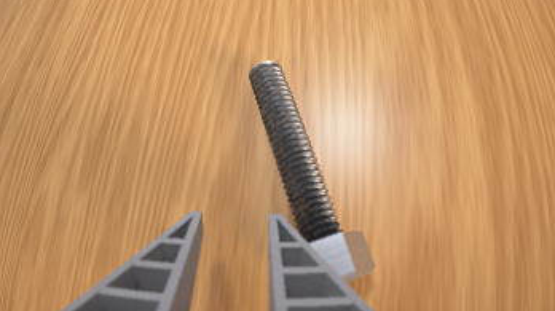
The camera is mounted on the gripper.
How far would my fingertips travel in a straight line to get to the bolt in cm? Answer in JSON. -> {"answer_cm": 2.3}
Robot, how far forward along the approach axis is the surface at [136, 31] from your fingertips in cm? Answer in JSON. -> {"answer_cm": 8.8}
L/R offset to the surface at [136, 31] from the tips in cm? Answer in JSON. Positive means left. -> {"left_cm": 5.2}
